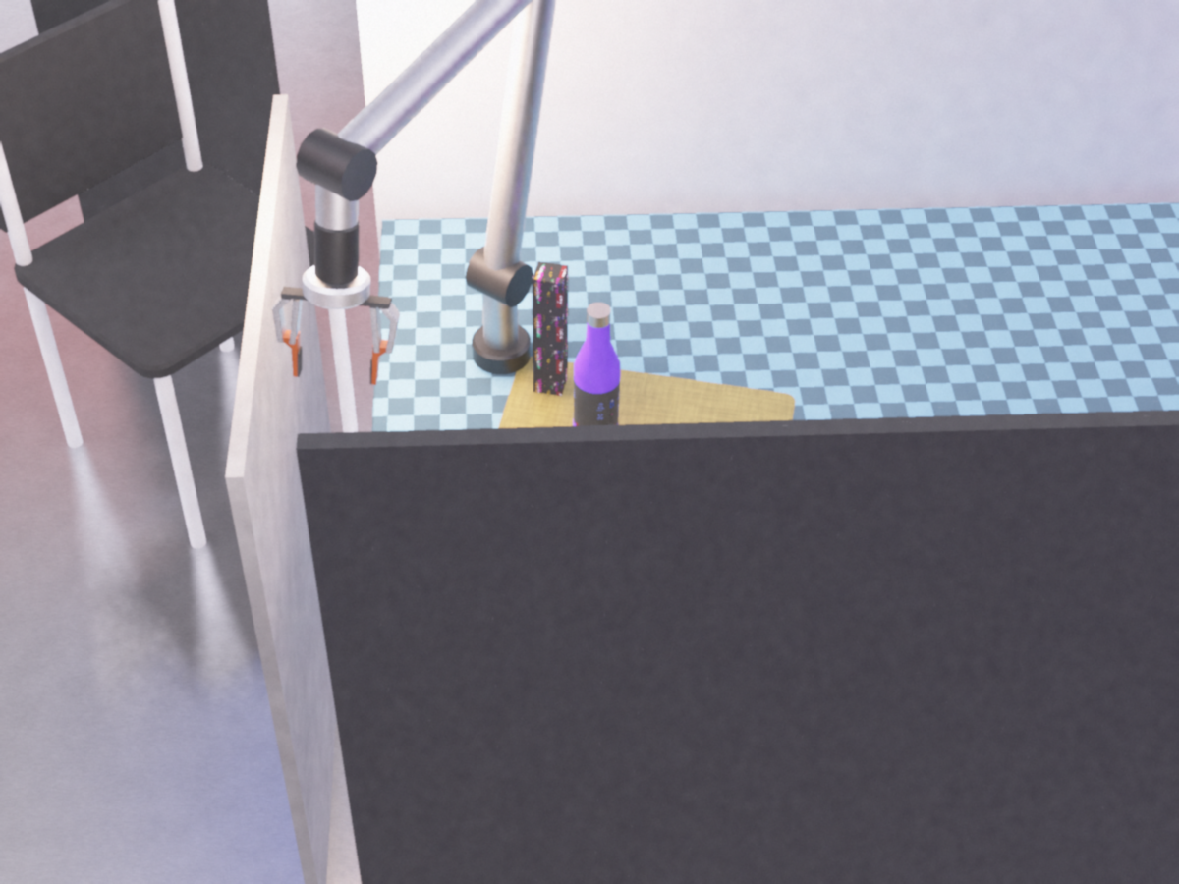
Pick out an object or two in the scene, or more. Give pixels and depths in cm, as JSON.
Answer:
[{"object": "bottle", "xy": [596, 372], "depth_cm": 221.8}]

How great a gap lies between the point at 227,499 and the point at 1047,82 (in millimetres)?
1675

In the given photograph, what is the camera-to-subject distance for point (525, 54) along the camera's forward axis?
7.031ft

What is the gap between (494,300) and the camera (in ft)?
7.705

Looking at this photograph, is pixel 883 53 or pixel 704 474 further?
pixel 883 53

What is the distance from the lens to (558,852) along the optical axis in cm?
208.2

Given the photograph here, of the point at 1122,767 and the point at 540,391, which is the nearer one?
the point at 1122,767

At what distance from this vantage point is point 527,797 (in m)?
1.994

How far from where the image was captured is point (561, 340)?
232.5 cm

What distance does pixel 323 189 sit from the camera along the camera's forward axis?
1.964 meters

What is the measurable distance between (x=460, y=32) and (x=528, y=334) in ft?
1.741

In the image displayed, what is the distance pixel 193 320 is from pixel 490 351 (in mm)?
782

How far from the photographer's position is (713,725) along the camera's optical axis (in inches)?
75.29

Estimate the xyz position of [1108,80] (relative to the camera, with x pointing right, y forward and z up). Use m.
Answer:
(0.771, 2.583, 0.538)

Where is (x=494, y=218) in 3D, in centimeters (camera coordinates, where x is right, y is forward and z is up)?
(-12.4, 227.9, 29.3)

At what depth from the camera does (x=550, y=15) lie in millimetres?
2123

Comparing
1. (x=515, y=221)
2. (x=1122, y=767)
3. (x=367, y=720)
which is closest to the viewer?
(x=367, y=720)

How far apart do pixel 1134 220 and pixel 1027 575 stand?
3.704 ft
